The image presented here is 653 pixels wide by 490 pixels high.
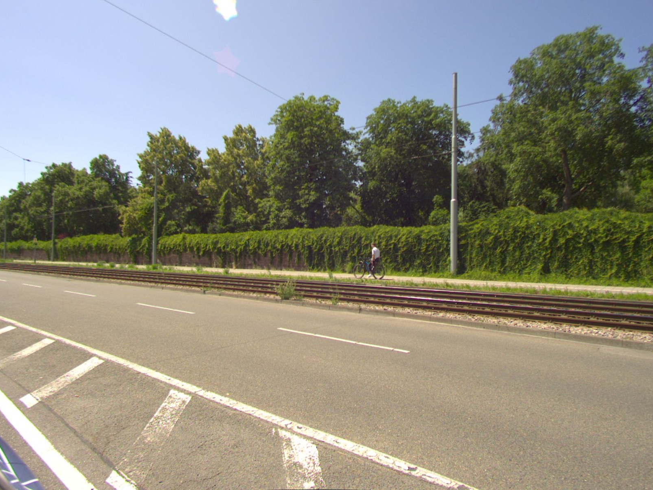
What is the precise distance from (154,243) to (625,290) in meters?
38.7

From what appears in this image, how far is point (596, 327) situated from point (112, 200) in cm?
6795

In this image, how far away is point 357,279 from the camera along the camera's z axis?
22.0 metres

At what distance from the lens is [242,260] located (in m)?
33.1

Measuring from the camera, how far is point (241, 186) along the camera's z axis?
49.1 meters

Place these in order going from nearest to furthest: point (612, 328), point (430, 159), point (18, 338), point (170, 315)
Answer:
point (18, 338), point (612, 328), point (170, 315), point (430, 159)

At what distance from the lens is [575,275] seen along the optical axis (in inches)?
707

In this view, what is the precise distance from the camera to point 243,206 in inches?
1711

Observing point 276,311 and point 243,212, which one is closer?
point 276,311

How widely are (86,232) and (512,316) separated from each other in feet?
229

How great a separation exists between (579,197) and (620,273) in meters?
13.1

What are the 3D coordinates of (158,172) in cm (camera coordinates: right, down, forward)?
(-2103, -889, 5073)

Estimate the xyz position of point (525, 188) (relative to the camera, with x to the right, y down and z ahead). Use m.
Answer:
(11.28, -3.10, 23.25)

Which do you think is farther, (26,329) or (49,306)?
(49,306)

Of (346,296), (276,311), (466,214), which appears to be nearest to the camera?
(276,311)

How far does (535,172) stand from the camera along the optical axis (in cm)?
2315

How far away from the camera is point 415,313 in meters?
9.97

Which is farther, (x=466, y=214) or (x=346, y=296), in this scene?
(x=466, y=214)

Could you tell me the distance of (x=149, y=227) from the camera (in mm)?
42713

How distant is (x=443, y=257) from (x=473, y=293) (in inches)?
273

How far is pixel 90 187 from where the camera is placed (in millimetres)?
64569

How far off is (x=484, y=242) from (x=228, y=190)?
30.4 meters

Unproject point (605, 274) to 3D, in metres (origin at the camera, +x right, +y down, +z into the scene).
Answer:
(11.65, 1.20, 17.24)
